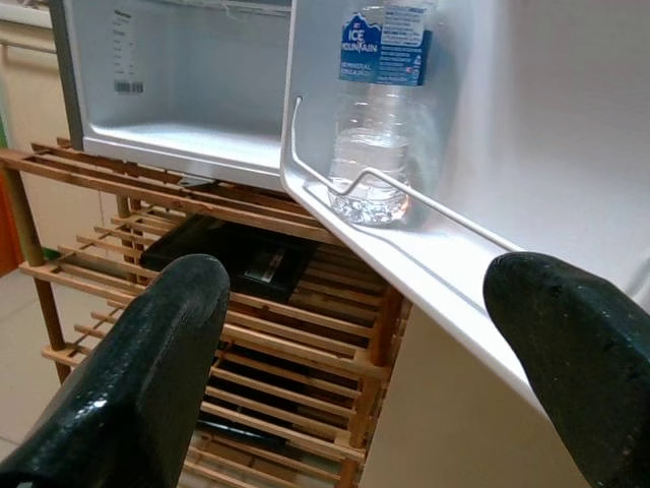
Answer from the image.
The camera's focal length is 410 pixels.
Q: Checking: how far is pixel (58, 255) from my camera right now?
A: 700 mm
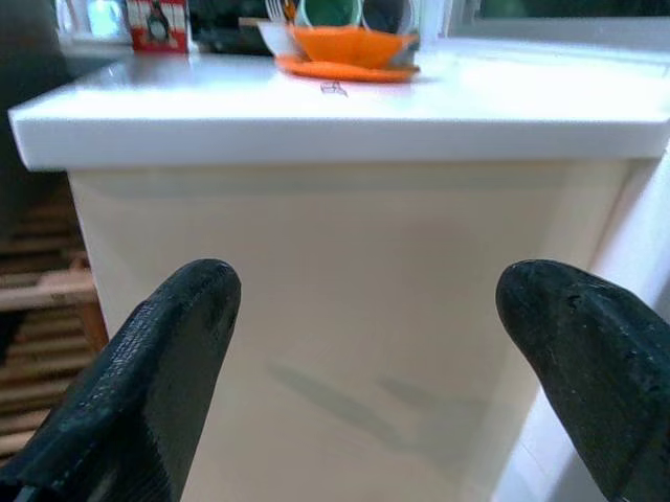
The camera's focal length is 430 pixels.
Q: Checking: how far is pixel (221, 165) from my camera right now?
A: 305 mm
